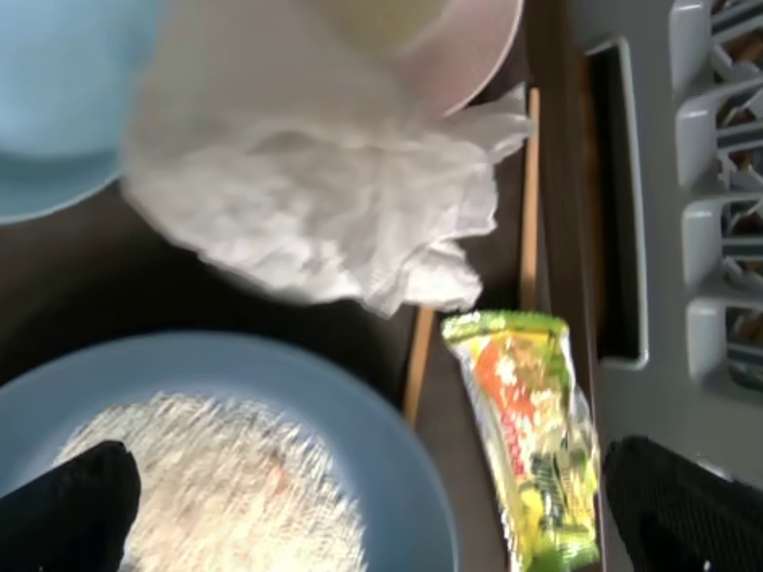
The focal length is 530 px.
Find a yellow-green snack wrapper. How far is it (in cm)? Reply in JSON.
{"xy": [526, 433], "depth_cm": 24.8}
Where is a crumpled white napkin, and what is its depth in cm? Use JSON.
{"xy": [317, 185], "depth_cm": 18.1}
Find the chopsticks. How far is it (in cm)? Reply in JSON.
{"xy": [529, 202], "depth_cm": 25.1}
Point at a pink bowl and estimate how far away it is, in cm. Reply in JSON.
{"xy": [477, 63], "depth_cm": 19.4}
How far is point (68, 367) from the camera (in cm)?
17.6
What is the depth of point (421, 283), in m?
0.221
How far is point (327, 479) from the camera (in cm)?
23.4
